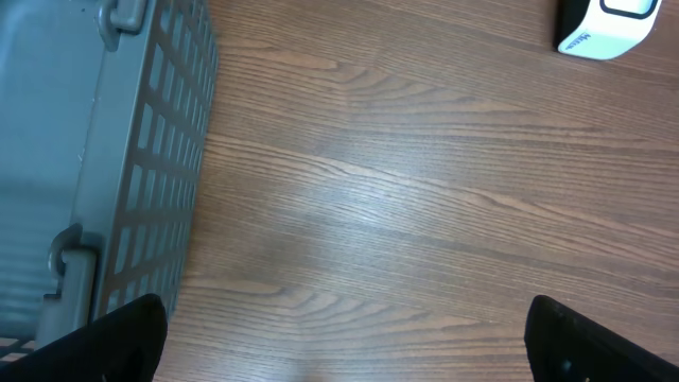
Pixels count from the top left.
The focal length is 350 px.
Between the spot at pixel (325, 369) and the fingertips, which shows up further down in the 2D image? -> the spot at pixel (325, 369)
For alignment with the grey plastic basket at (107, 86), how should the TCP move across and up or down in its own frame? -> 10.9 centimeters left; 4.6 centimeters up
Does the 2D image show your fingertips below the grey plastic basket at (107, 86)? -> yes
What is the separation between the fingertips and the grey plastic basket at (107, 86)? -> approx. 15.1 centimeters
